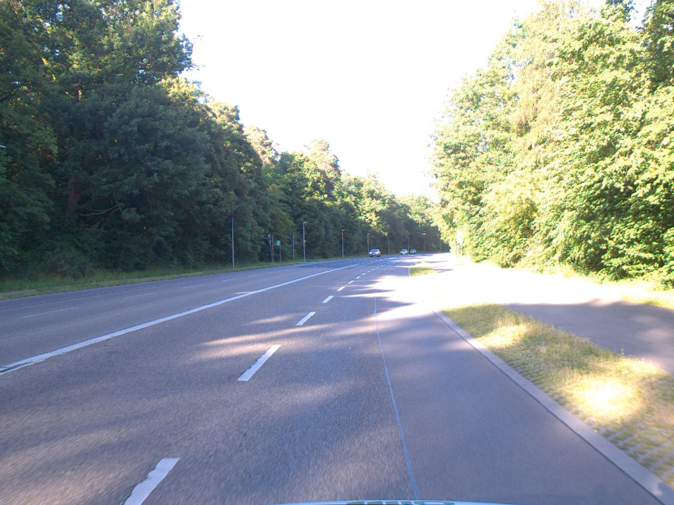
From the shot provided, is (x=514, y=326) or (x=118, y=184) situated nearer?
(x=514, y=326)

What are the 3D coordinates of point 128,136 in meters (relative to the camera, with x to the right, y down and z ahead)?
(-10.77, -5.75, 35.58)

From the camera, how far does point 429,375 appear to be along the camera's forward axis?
8402 millimetres

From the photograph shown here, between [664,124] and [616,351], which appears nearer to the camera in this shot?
[616,351]

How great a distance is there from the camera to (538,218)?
123 feet

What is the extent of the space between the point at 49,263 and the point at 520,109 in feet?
109

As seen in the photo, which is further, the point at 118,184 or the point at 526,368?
the point at 118,184

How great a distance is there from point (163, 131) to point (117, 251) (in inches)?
339

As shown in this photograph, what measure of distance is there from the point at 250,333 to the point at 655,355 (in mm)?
6742

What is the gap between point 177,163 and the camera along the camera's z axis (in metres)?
40.4

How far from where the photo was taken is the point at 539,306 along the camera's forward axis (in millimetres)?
18157

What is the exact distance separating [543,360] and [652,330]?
430 centimetres

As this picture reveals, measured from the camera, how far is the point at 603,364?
8.84m

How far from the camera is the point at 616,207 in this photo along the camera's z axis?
23.7m

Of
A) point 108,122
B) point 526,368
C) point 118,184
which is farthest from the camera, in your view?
point 118,184

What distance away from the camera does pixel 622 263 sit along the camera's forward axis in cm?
2307

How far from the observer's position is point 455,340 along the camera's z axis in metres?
11.8

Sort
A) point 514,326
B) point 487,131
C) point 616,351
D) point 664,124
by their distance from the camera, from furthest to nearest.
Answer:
point 487,131 → point 664,124 → point 514,326 → point 616,351

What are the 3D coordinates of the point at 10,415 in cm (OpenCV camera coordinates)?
(-301, 143, 640)

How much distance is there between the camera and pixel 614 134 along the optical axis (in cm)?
1941

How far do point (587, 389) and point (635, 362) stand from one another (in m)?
1.95

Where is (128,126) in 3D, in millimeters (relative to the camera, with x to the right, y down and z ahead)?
(-10976, -6328, 36310)

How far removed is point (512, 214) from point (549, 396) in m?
38.9
